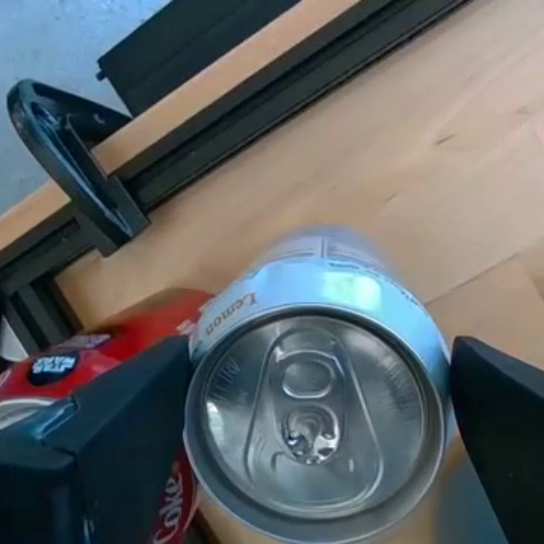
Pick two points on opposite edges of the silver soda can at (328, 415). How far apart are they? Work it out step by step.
Actual span ≈ 6.0 cm
Edge pixels: (223, 292), (410, 510)
Apparent span = √((410 - 223)² + (510 - 292)²) = 287 px
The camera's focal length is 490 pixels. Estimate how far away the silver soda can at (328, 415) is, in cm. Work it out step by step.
Distance from the camera = focal length · actual span / apparent span = 490 · 6.0 / 287 = 10.2 cm
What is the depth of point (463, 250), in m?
0.211
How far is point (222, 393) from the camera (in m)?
0.104
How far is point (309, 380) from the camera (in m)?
0.101
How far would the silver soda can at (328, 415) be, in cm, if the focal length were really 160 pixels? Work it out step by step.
Distance from the camera = focal length · actual span / apparent span = 160 · 6.0 / 287 = 3.3 cm
